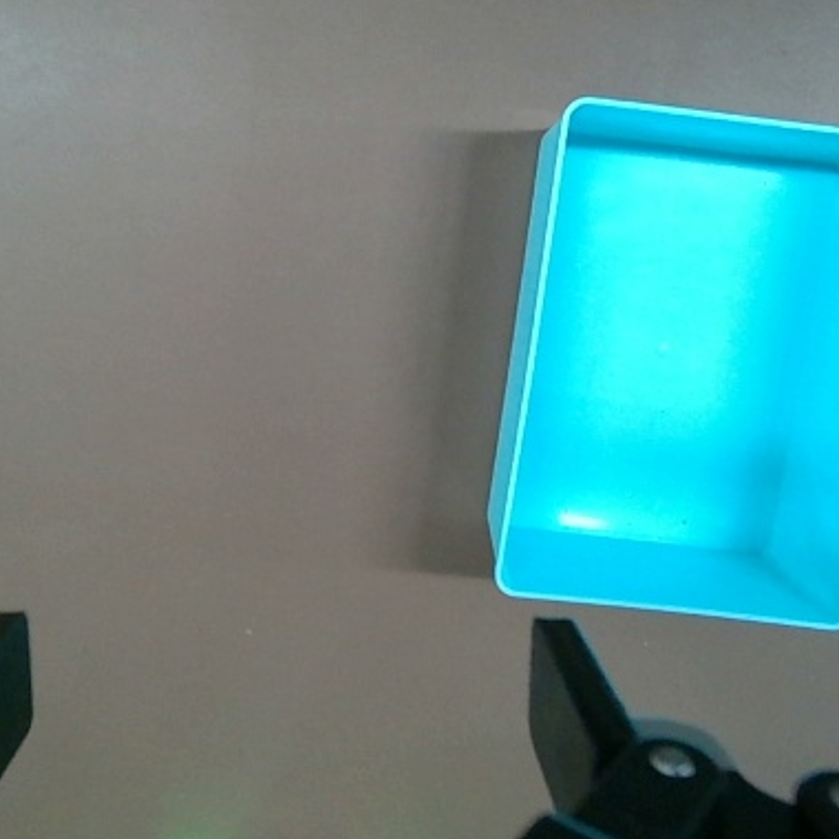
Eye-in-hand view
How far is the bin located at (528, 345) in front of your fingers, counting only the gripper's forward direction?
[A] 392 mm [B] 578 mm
A
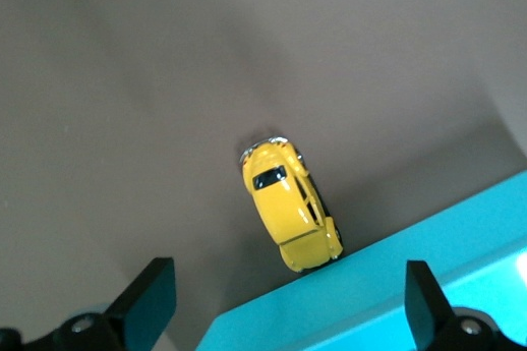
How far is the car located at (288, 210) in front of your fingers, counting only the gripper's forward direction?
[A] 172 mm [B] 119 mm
B
